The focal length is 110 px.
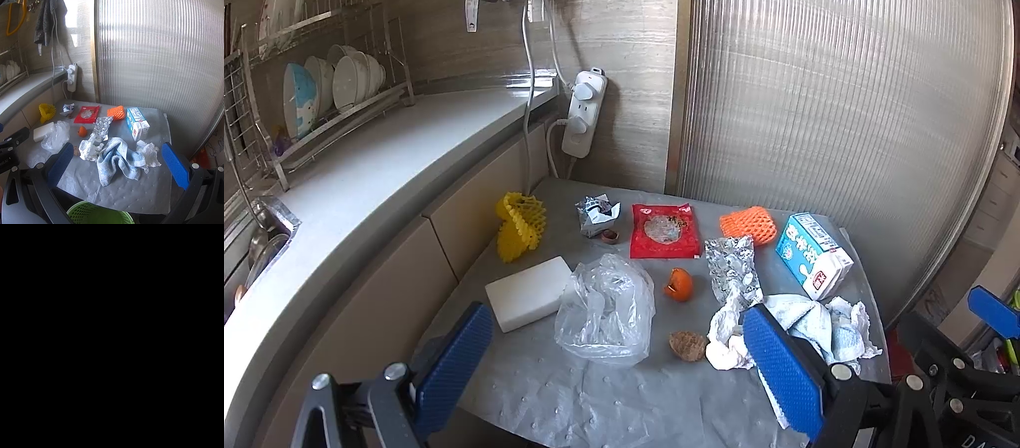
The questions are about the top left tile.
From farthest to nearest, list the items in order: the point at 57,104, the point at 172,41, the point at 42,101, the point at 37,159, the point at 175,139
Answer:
1. the point at 175,139
2. the point at 57,104
3. the point at 42,101
4. the point at 172,41
5. the point at 37,159

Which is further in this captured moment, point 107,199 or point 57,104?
point 57,104

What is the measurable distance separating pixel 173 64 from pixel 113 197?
52.3cm

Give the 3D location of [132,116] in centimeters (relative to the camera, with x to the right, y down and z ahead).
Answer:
(6.8, 1.4, 34.0)

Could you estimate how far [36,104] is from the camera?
41.4cm

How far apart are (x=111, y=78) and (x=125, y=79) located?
0.07m

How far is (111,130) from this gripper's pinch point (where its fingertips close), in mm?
249

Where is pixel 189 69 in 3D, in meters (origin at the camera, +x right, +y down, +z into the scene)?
(0.346, -0.194, 0.355)

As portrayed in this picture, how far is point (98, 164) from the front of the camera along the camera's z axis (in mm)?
246

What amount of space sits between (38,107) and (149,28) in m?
0.61

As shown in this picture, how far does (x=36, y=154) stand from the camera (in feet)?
0.93

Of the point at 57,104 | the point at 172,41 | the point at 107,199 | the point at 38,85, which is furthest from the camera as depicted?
the point at 57,104

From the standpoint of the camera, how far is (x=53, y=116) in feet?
1.47

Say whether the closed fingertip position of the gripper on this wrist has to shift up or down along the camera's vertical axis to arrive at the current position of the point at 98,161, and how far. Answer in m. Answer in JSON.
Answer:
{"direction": "down", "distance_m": 0.091}

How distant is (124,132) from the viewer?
0.37 meters

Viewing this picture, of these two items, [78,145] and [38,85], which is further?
[38,85]

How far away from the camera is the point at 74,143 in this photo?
331 mm

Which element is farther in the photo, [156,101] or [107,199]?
[156,101]

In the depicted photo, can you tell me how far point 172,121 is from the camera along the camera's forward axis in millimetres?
529

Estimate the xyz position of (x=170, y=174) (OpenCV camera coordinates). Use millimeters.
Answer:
(171, 186, 239)

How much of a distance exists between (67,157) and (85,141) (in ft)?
0.66

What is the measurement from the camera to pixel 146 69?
0.43 meters

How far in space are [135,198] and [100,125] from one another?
0.28m

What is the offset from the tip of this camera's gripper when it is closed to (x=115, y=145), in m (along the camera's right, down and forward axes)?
(0.001, 0.049, 0.145)

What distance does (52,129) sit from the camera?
33.1 centimetres

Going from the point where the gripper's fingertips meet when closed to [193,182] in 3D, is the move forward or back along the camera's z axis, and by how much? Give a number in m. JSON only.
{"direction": "back", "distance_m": 0.086}

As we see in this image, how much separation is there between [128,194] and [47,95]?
544 mm
